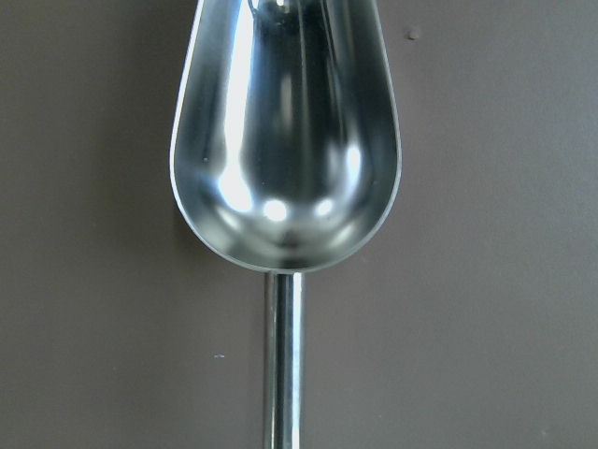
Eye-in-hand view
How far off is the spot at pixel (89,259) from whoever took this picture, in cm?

It's roughly 23.5cm from the lens.

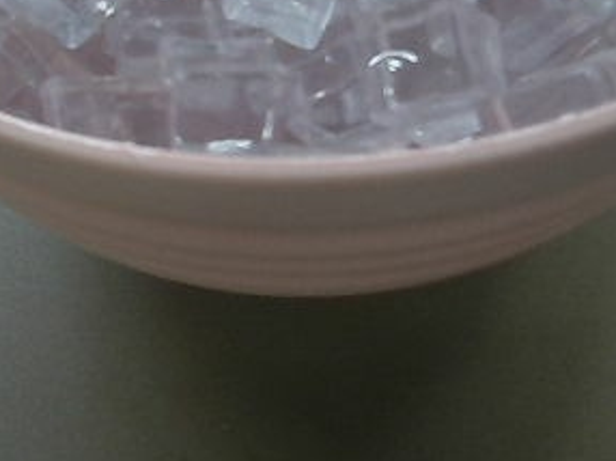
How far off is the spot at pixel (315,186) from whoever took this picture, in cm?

It's roughly 11.8cm from the lens.

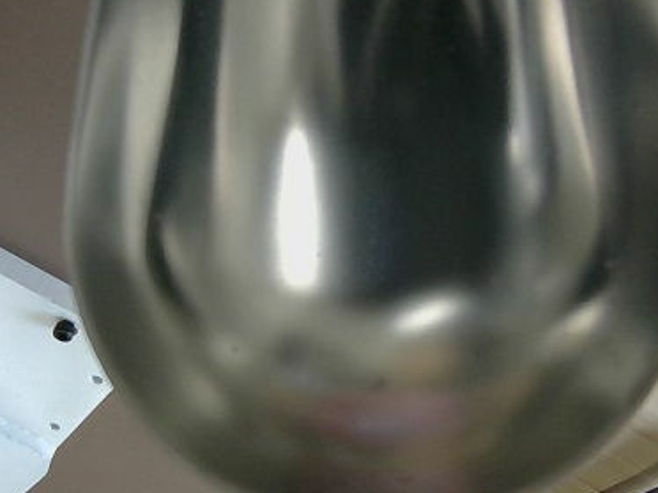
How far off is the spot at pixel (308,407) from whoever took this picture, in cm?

It's roughly 13.2cm from the lens.

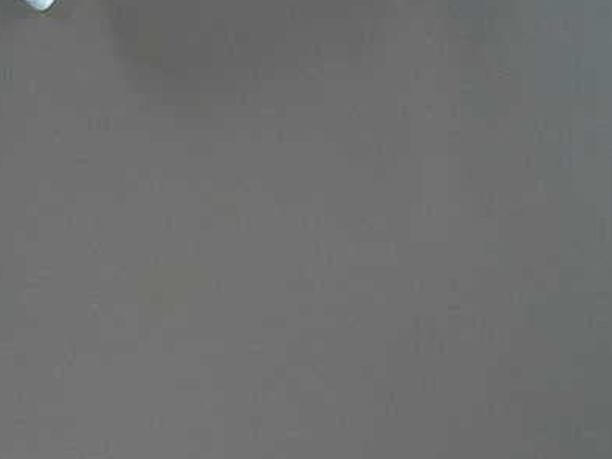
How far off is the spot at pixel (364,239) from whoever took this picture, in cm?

It's roughly 31.7cm from the lens.

